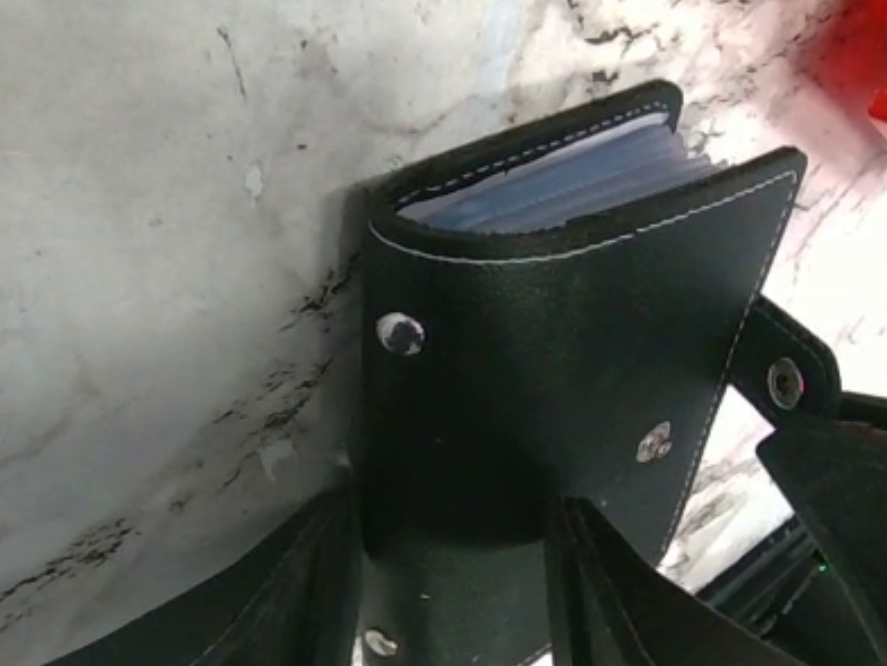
[INFO] sideways offset of the black card holder at (528, 370) from fingertips: Right by 0.5 inches
